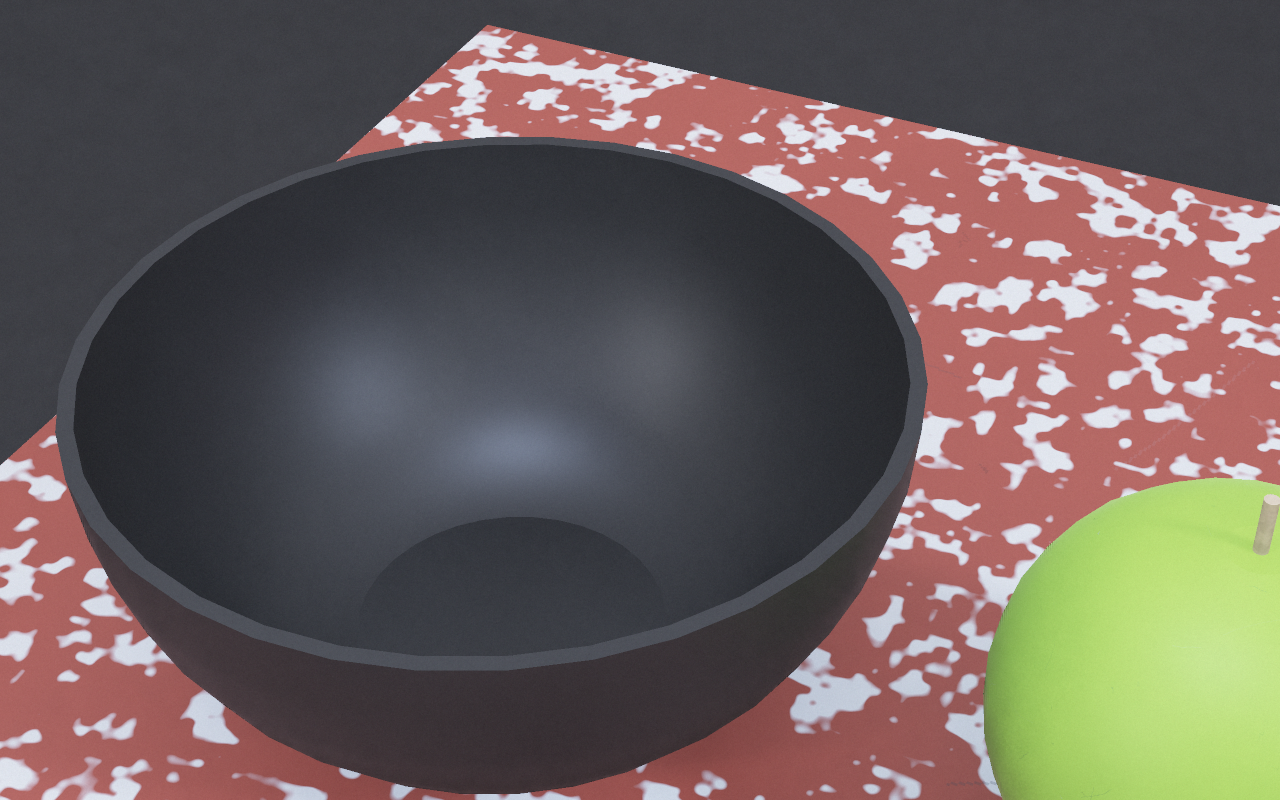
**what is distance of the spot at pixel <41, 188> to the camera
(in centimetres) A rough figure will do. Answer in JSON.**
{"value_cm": 228}

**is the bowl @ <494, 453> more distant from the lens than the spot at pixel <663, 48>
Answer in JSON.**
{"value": false}

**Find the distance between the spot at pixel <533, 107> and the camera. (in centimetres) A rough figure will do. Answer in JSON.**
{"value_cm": 57}

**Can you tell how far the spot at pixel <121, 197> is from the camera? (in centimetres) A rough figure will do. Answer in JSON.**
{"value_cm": 227}

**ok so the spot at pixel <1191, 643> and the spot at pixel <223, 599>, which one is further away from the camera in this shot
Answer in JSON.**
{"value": "spot at pixel <223, 599>"}

